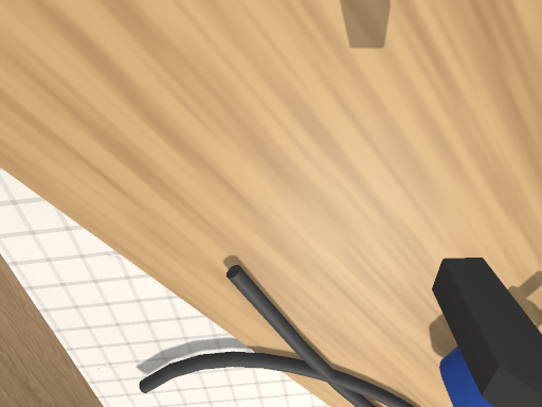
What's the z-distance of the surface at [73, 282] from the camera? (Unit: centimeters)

Maybe 16 centimeters.

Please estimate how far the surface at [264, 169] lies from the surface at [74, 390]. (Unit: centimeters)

About 207 centimeters, straight-line.

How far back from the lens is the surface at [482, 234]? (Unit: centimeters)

Around 15 centimeters.

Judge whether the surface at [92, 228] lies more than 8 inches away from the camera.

no

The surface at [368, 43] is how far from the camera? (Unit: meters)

Estimated at 0.11 meters.

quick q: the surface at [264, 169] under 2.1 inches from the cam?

no

